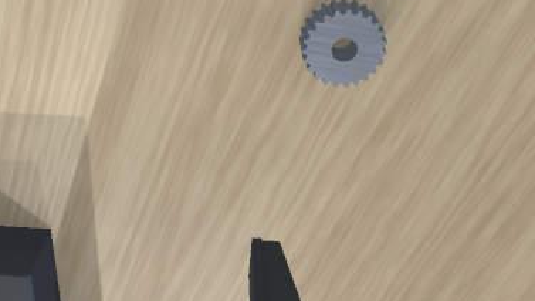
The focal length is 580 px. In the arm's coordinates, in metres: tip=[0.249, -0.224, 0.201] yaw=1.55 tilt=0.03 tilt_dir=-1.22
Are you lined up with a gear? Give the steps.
Gear: at (349, 56)
Where the gripper would land: (183, 6)
Offset right in the image ≈ 0.054 m
Offset up in the image ≈ -0.011 m
Image right, in the arm's axes = (cos(yaw), sin(yaw)) = (cos(1.55), sin(1.55)) = (0.021, 1.000)
Image up, in the arm's axes = (-sin(yaw), cos(yaw)) = (-1.000, 0.021)
Move = offset right * image right + offset up * image up = 0.054 * (0.021, 1.000) + (-0.011) * (-1.000, 0.021) = (0.012, 0.054) m
New position = tip + move = (0.249, -0.224) + (0.012, 0.054) = (0.261, -0.170) m
Length of the move = sqrt(0.012^2 + 0.054^2) = 0.055 m
Lined up (within 0.02 m)? 0.055 >= 0.02, so no
